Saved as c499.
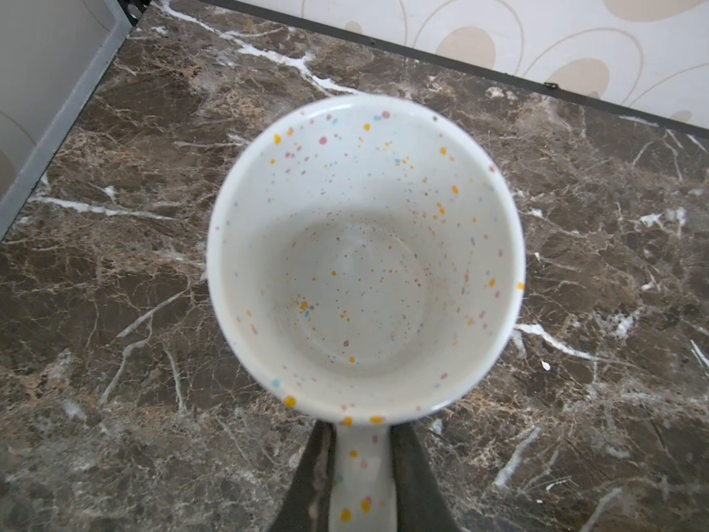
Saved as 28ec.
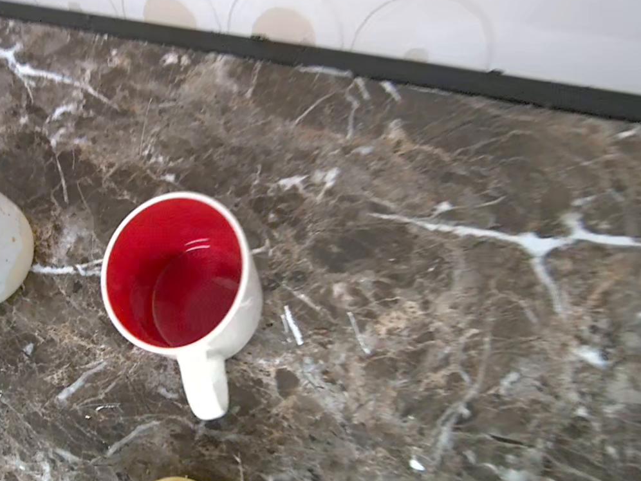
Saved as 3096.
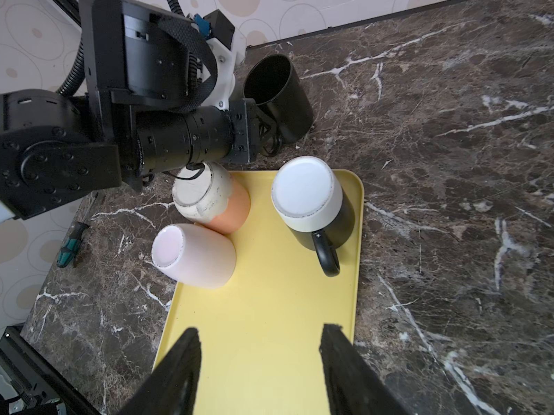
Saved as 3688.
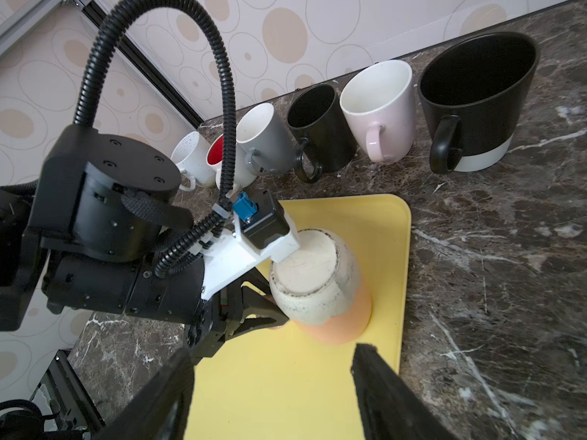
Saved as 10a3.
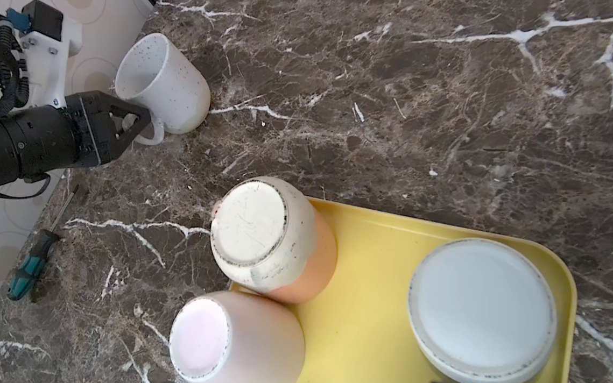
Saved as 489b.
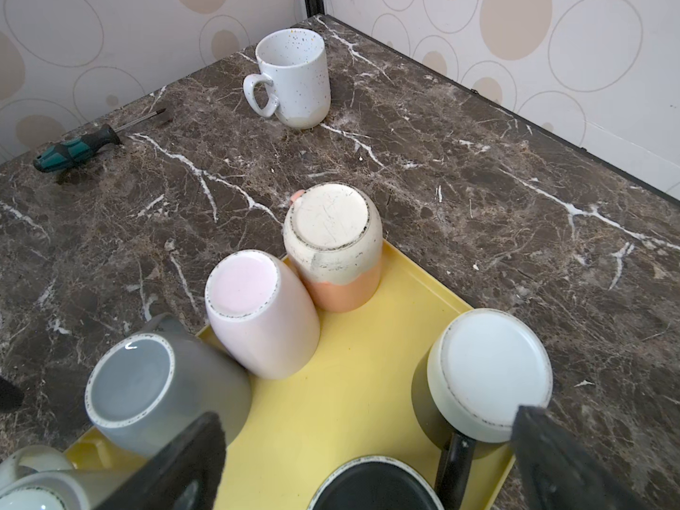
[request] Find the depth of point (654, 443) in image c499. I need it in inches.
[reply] 7.2 inches
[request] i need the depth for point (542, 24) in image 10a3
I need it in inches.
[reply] 14.2 inches
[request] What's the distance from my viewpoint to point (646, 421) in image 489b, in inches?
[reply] 9.8 inches
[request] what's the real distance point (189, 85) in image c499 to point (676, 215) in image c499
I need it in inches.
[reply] 15.9 inches
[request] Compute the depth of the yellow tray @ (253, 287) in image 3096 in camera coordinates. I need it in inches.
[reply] 13.1 inches
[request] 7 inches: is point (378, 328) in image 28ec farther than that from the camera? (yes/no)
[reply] Yes
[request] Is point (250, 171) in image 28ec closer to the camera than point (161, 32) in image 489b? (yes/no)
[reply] Yes
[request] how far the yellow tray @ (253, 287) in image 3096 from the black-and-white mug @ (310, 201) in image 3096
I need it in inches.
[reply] 6.5 inches
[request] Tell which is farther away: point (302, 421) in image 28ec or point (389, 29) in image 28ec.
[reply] Point (389, 29) in image 28ec
